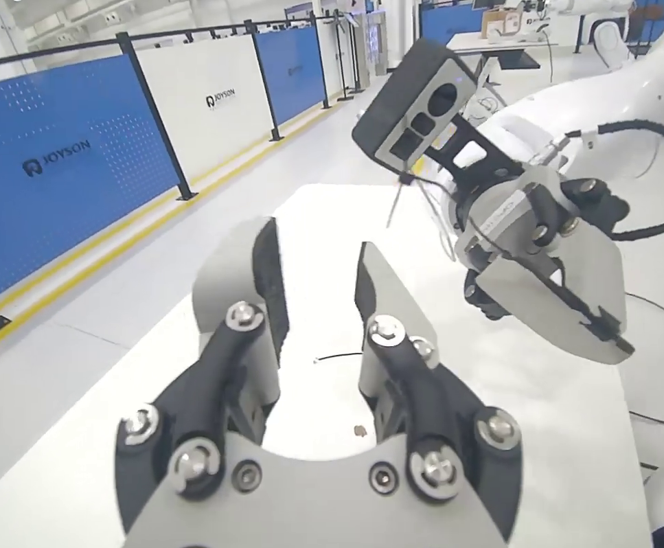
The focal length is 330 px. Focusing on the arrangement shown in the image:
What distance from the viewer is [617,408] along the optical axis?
1.058 ft

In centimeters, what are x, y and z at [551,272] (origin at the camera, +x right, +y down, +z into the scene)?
(9.6, -0.1, 14.8)

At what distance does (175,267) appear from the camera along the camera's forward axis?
174.2 cm

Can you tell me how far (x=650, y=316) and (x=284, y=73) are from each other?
3.558 meters

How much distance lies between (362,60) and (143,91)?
3926 mm

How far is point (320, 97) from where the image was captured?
4.065 meters

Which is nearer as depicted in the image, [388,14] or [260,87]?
[260,87]

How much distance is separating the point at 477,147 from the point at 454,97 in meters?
0.077

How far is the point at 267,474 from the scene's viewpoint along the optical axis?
64mm

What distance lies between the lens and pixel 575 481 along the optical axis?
0.929 feet

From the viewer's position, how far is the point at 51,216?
1.701 m

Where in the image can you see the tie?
(601, 326)

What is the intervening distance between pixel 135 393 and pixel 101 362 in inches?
44.27

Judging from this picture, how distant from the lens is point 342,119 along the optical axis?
12.162ft

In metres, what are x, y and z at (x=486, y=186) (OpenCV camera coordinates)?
(0.109, -0.062, 0.233)

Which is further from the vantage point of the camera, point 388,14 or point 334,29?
point 388,14

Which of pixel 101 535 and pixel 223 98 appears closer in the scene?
pixel 101 535

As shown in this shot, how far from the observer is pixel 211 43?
2404 mm
